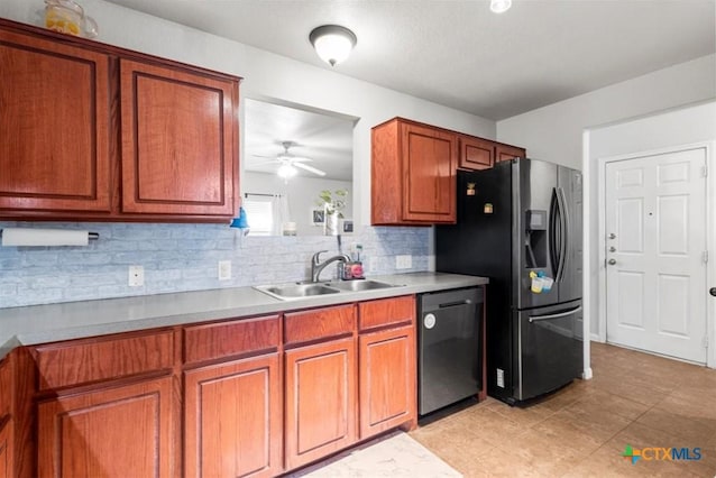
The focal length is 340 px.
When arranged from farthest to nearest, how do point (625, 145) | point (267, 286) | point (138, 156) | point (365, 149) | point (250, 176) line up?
point (250, 176)
point (625, 145)
point (365, 149)
point (267, 286)
point (138, 156)

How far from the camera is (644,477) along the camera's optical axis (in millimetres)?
1766

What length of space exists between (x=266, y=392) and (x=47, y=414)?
2.61 ft

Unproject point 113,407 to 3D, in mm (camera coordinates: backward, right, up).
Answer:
(-1328, -943, -653)

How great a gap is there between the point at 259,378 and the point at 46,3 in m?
2.01

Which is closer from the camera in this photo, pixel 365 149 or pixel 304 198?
pixel 365 149

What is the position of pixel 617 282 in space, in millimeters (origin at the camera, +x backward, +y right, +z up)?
(-3735, 2824, -471)

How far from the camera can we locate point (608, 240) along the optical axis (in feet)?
12.5

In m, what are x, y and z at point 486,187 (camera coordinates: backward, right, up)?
(-2.67, 1.00, 0.40)

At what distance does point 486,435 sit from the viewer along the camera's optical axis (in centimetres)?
216

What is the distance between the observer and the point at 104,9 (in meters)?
1.85

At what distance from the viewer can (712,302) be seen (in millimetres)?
3095

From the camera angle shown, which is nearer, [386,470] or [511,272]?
[386,470]

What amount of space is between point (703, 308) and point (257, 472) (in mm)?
3997

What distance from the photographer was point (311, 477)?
1.78m

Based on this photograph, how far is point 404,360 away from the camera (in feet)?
7.04

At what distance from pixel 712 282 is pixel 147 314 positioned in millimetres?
4412

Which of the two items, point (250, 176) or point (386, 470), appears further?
point (250, 176)

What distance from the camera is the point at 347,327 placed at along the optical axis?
1911mm

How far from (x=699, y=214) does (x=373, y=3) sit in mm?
3497

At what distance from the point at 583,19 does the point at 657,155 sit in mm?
2182

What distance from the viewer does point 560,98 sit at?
125 inches

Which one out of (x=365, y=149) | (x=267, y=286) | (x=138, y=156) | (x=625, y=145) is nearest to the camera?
(x=138, y=156)
